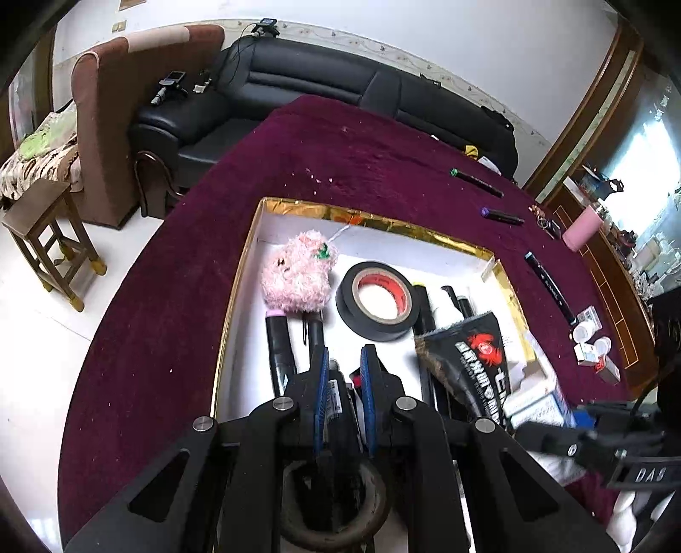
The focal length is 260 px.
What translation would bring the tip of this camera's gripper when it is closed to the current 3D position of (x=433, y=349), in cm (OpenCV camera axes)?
(5.4, 0.1, 1.3)

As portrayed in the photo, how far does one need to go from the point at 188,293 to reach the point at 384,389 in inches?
5.35

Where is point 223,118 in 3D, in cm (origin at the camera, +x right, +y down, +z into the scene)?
(-57.1, -82.4, 97.4)

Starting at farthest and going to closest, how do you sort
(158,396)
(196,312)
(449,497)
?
1. (196,312)
2. (158,396)
3. (449,497)

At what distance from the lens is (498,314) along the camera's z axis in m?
0.207

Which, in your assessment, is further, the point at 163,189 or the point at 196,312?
the point at 163,189

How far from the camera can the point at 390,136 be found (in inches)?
17.01

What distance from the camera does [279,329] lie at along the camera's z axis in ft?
0.488

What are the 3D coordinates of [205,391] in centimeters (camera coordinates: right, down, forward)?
(-7.4, 5.7, 12.1)

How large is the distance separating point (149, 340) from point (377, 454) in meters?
0.140

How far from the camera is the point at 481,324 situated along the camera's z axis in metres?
0.160

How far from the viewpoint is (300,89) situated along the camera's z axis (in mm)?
1021

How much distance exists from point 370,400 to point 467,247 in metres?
0.195

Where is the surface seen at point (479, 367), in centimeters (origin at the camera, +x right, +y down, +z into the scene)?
(8.3, 4.7, 13.6)

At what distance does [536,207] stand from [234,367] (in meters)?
0.744

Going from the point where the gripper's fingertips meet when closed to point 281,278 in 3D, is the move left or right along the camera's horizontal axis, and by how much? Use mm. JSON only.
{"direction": "left", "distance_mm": 35}

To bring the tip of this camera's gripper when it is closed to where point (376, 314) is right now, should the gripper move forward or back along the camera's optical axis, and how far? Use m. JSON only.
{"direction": "forward", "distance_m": 0.053}

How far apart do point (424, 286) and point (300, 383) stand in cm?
14.8

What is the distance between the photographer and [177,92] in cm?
72.1

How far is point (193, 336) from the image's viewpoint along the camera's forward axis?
136 millimetres

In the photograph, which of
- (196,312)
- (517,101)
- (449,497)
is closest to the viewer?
(449,497)

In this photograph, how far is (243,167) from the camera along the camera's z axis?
0.800ft

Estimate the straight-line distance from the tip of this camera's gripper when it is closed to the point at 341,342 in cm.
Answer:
3.7

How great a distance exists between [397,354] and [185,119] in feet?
3.791

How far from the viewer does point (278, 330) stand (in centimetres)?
14.8

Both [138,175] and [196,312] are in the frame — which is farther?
[138,175]

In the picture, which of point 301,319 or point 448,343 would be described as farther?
point 301,319
